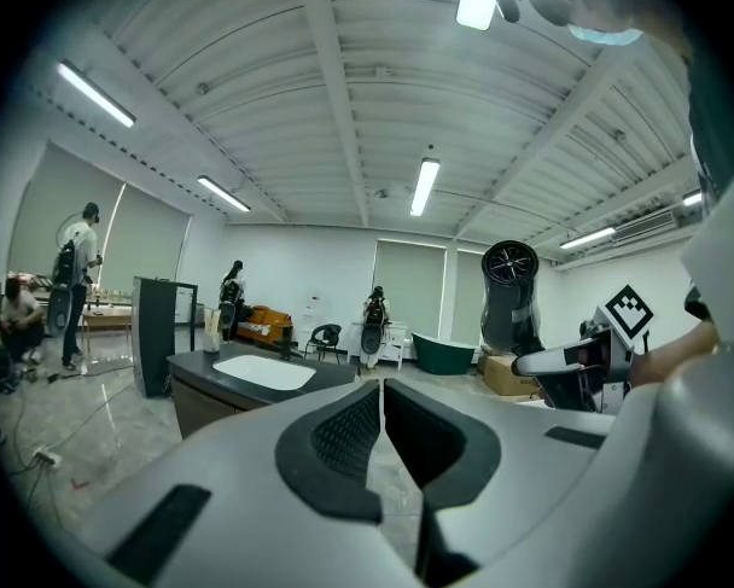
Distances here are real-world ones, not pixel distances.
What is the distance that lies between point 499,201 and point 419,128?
1.659m

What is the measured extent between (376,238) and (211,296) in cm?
435.9

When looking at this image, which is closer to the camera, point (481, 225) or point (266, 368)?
point (266, 368)

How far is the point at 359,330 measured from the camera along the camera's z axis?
313.3 cm

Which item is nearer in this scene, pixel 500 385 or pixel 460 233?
pixel 500 385

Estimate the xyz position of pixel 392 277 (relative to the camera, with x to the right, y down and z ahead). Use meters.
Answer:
(0.550, -0.361, 3.817)

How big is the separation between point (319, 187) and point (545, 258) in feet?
17.076

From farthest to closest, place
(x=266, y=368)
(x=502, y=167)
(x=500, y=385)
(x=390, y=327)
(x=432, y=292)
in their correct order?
(x=432, y=292) > (x=390, y=327) > (x=500, y=385) > (x=502, y=167) > (x=266, y=368)

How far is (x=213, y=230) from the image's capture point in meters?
3.718

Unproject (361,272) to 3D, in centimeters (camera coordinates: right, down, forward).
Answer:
(-11.6, -46.2, 383.4)

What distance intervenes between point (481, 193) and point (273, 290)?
4.359 metres

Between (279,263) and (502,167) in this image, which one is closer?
(502,167)

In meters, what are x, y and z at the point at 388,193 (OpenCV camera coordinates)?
(0.262, -1.290, 2.154)

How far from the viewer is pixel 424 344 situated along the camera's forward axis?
2.982 m

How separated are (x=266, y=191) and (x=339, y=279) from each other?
7.352 ft

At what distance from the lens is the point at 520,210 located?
6.693ft

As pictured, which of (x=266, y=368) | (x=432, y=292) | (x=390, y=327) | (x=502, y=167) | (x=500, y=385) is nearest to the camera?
(x=266, y=368)

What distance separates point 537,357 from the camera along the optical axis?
0.154 meters

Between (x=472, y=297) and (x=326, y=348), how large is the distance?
129.90 inches

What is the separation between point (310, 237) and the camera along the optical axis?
393.5 cm

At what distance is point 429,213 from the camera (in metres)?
3.094

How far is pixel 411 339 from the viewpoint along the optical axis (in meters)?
3.406

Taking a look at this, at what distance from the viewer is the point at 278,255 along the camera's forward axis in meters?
3.941
